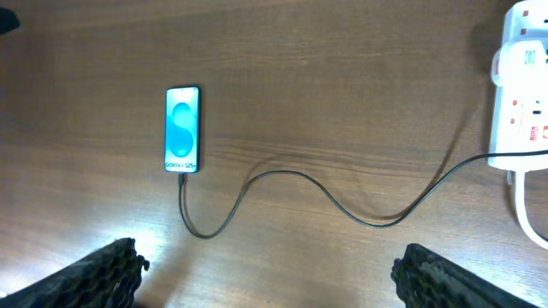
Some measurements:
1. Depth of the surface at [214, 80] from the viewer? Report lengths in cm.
50.8cm
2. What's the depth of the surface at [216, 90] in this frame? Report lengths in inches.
19.9in
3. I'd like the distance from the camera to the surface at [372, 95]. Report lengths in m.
0.418m
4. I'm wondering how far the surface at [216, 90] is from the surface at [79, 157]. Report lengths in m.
0.371m
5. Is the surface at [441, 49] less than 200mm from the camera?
Nope
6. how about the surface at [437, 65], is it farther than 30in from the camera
Nope
